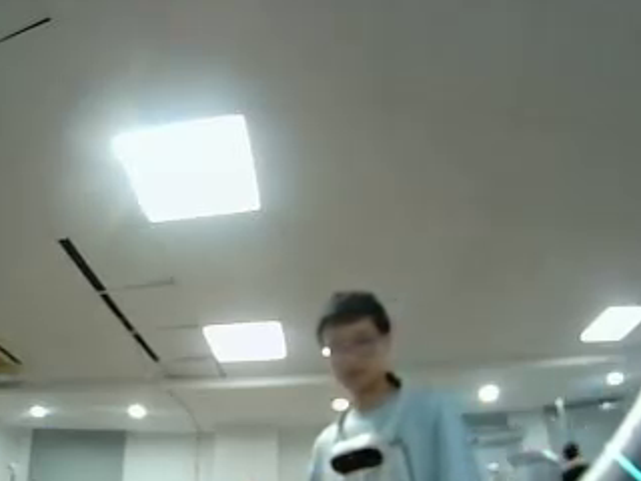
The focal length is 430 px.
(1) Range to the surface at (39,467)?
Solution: About 424cm.
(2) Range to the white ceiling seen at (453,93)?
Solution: About 176cm.
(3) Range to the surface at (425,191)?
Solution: About 222cm.
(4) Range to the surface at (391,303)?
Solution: About 305cm.
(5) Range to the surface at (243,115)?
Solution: About 177cm.
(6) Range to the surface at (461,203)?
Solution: About 231cm.
